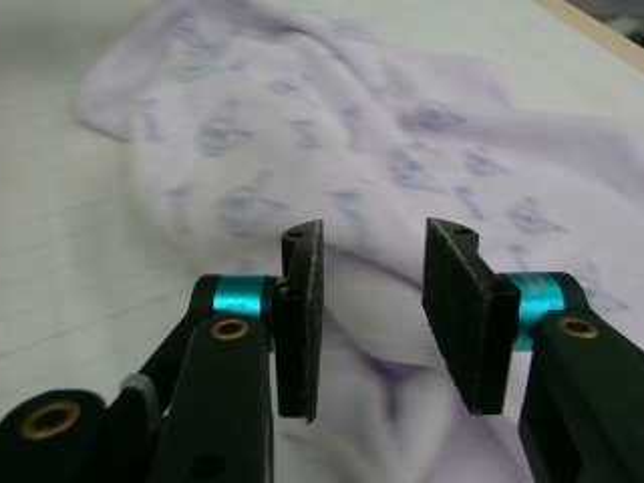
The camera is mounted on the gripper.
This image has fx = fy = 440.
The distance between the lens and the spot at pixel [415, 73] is 13.3 inches.
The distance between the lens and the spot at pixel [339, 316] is 7.8 inches.
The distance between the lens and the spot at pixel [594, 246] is 9.5 inches.
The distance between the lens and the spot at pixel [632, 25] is 62.4 inches.
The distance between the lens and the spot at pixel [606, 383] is 2.2 inches.
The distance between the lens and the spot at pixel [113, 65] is 12.8 inches.
